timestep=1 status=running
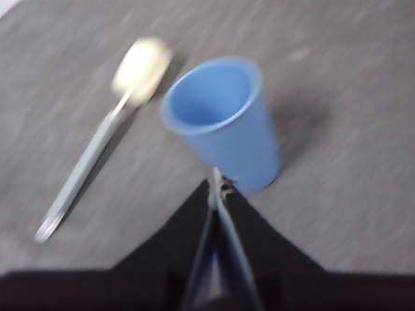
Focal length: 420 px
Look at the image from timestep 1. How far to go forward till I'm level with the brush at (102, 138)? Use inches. 13.6 inches
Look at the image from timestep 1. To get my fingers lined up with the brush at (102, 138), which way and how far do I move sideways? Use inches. Left 5.3 inches
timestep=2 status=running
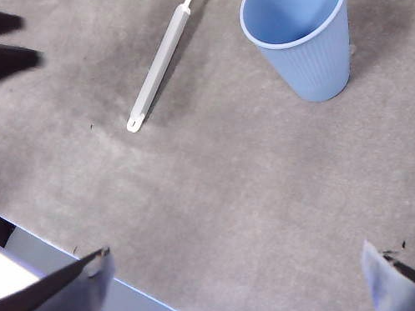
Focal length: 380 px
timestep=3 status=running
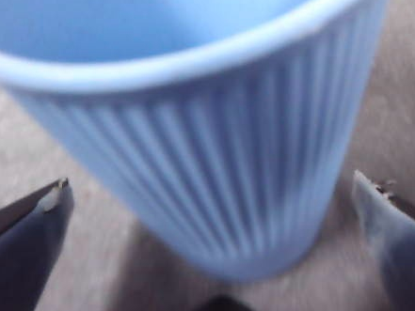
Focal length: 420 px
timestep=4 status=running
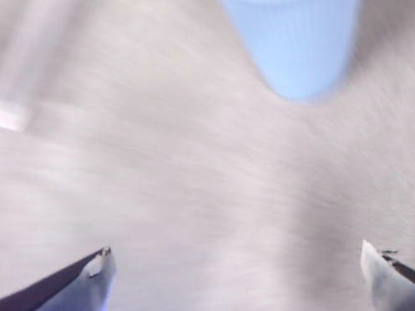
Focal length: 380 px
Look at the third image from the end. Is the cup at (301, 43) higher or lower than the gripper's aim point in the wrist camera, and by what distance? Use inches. Up 2.7 inches
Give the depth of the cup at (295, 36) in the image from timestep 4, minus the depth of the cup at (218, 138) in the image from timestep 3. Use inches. 5.5 inches
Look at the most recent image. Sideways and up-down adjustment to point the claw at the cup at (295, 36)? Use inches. Right 1.2 inches and up 2.9 inches
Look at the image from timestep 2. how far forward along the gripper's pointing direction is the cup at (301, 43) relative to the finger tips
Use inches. 6.8 inches
